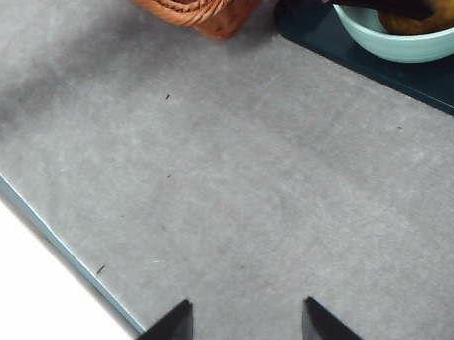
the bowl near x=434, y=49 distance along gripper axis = 19.6 cm
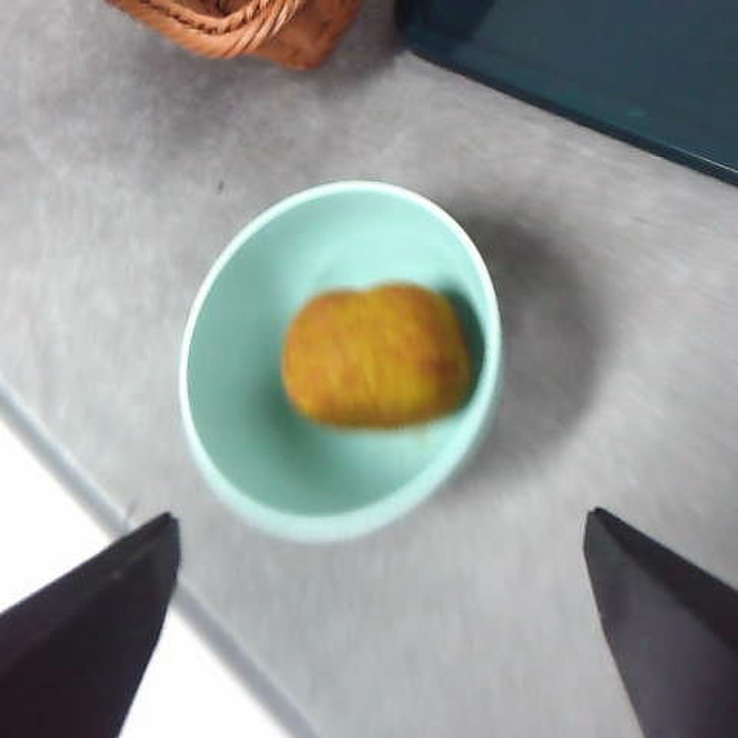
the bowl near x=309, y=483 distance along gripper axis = 12.2 cm
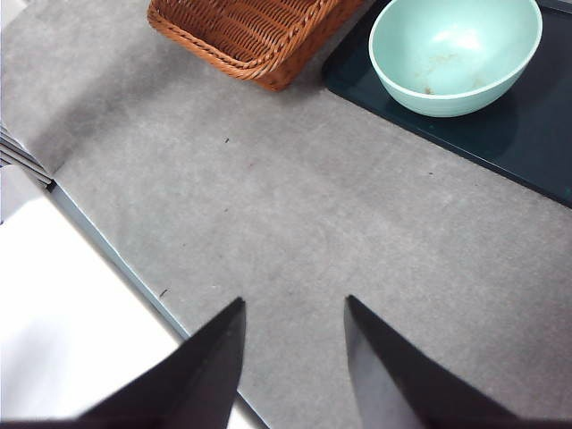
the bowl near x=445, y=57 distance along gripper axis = 27.6 cm
